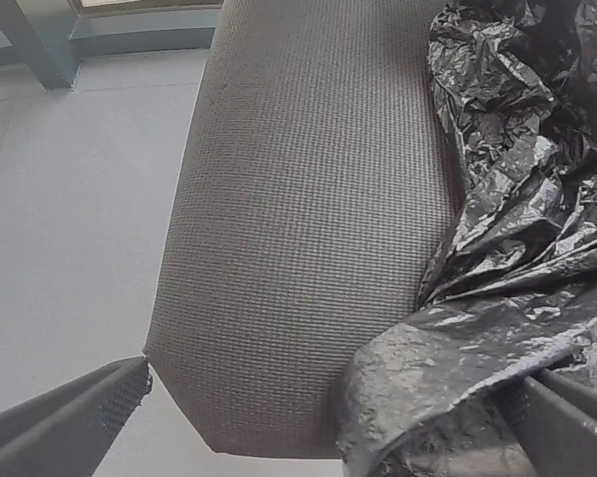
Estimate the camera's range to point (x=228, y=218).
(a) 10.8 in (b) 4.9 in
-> (b) 4.9 in
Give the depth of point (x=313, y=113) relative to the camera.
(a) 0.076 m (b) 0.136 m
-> (b) 0.136 m
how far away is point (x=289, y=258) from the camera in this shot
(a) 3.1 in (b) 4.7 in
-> (b) 4.7 in
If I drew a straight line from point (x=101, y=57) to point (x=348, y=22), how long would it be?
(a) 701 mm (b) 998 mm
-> (a) 701 mm
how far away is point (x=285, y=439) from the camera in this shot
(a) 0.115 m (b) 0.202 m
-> (a) 0.115 m
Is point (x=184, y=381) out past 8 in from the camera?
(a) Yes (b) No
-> (b) No
